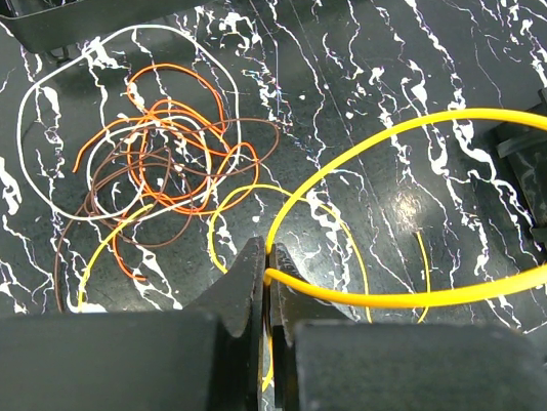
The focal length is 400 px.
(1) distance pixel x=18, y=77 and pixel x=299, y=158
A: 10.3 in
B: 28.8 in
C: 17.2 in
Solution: A: 10.3 in
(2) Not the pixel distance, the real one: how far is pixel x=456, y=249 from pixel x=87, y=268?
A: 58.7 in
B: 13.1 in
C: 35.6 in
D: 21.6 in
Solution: B: 13.1 in
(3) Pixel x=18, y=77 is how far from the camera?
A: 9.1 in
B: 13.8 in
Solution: B: 13.8 in
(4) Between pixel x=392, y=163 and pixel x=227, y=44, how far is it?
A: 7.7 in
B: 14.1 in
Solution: A: 7.7 in
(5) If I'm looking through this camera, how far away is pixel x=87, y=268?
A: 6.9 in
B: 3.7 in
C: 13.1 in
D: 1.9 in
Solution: C: 13.1 in
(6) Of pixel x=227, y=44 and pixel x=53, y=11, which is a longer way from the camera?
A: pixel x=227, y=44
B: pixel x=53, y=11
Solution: A: pixel x=227, y=44
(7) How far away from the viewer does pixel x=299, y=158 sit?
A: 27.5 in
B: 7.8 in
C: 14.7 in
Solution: C: 14.7 in
